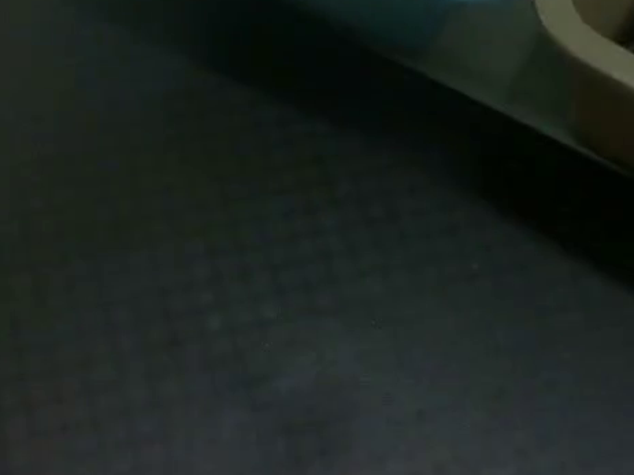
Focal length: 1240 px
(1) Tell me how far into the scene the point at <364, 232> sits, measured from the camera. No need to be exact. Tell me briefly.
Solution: Estimated at 49cm.
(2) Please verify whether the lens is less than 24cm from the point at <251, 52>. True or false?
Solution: false
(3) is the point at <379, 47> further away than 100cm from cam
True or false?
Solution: false
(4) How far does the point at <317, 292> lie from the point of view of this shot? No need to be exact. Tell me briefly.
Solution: Estimated at 47cm.
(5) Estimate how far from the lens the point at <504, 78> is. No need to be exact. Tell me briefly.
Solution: That's 53cm.
